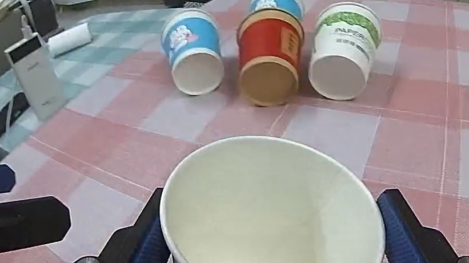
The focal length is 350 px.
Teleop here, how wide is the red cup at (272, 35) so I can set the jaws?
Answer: 57 millimetres.
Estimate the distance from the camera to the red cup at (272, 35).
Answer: 336 millimetres.
